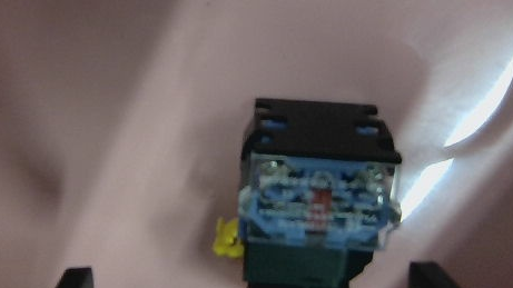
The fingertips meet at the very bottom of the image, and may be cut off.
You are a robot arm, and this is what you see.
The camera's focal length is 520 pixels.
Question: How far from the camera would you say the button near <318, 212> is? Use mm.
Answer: 118 mm

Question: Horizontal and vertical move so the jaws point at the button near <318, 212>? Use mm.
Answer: Right: 13 mm / up: 34 mm

